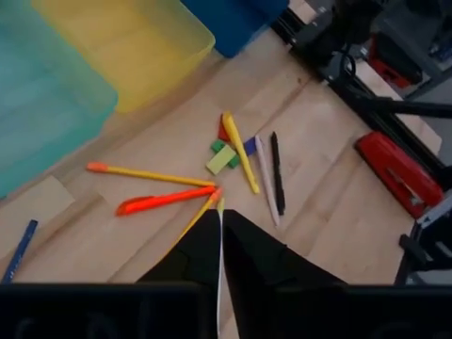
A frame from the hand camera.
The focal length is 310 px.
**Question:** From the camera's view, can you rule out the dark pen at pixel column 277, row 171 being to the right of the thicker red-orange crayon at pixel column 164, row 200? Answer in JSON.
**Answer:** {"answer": "no"}

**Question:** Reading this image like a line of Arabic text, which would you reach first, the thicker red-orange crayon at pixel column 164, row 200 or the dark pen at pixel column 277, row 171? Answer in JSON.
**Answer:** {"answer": "the dark pen"}

